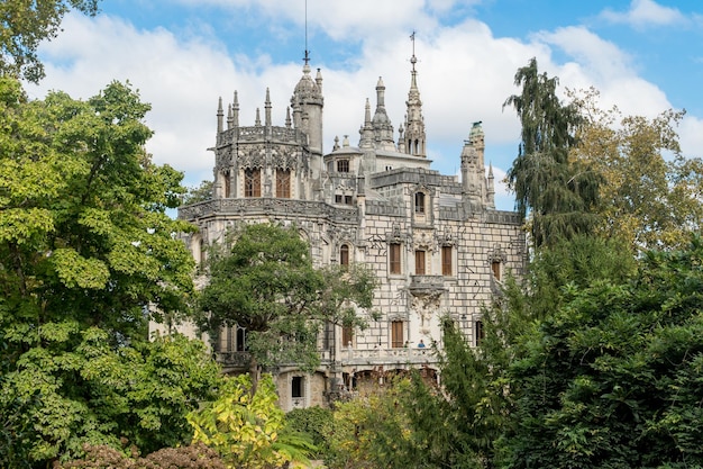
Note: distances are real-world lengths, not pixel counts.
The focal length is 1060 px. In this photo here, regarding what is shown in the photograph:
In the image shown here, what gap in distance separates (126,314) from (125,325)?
0.38m

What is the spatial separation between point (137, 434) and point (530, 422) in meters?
9.90

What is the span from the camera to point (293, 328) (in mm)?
41750

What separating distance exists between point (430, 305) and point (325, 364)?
26.5 feet

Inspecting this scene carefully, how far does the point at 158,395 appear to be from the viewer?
75.7 feet

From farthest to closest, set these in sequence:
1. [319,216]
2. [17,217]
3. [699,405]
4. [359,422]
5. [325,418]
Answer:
[319,216] > [325,418] > [359,422] > [17,217] > [699,405]

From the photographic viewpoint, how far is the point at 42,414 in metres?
21.8

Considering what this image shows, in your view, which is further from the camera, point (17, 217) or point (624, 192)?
point (624, 192)

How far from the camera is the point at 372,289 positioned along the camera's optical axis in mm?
46438

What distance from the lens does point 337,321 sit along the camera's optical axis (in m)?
44.8

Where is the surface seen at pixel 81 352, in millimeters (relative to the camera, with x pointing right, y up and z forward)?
(-5839, -2549, 22812)

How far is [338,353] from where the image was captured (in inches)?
1925

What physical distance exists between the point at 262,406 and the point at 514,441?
6385mm

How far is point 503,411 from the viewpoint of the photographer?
19625mm

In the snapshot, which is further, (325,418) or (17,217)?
(325,418)

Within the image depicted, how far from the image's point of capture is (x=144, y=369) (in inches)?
928

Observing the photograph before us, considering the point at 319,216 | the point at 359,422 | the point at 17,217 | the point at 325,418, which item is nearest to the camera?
the point at 17,217

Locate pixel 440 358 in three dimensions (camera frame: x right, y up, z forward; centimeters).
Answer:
(175, -241, 2062)

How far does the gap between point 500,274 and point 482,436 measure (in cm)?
3710

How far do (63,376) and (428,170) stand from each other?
3453 centimetres

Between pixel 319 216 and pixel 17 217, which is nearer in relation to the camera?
pixel 17 217

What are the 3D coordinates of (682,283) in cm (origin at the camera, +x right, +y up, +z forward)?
(528, -79, 1684)

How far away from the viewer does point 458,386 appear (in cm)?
2038
